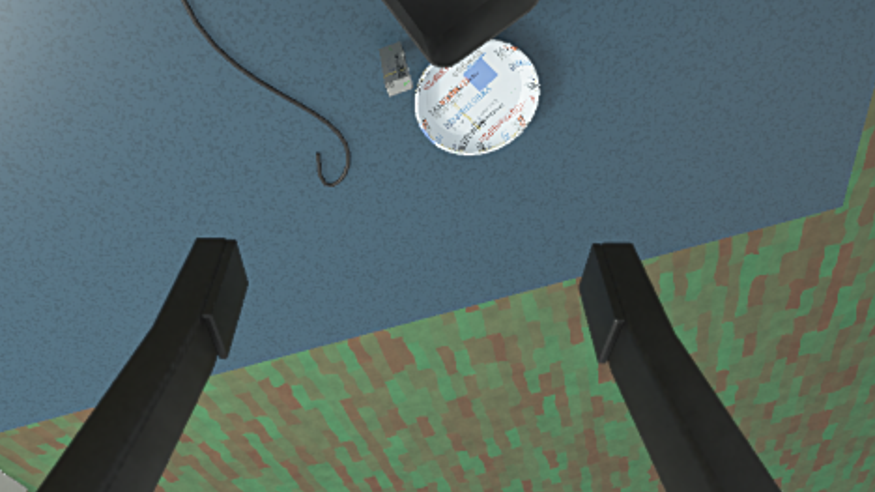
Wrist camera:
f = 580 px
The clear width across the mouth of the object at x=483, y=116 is 11.0 cm.
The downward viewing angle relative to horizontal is 48 degrees.
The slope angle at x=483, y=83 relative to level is 0 degrees.
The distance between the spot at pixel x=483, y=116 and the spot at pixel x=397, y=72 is 12.5 cm.
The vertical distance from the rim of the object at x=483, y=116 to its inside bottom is 1.6 cm.
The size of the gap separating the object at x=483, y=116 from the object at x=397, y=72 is 1.9 cm.
